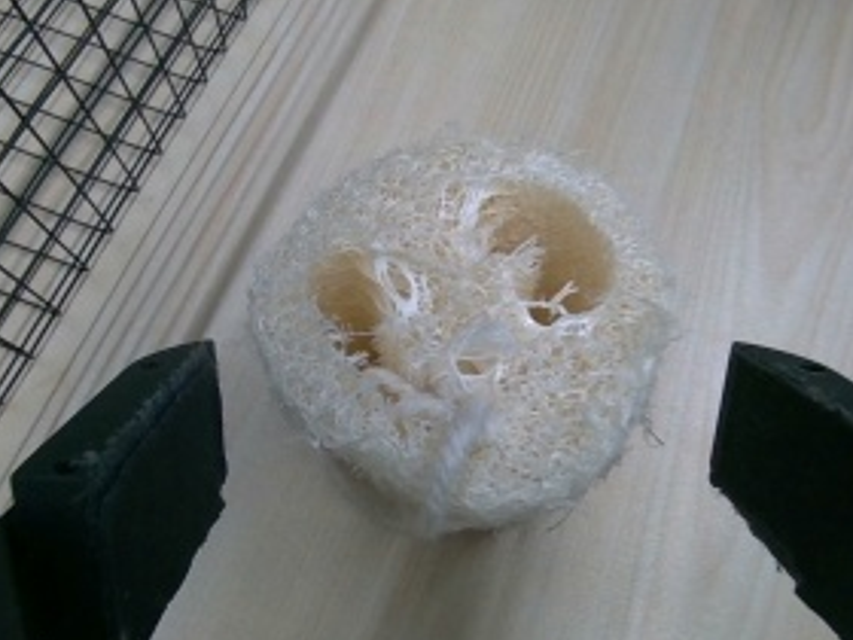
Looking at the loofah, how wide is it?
Roughly 5.9 cm
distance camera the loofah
Roughly 9.3 cm
